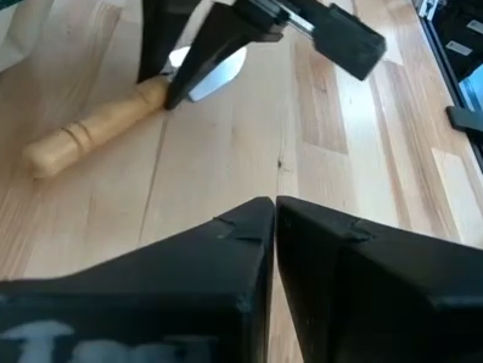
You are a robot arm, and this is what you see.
width of the wooden handle:
15 mm.
real length of the wooden handle:
83 mm.
depth of the wooden handle:
184 mm.
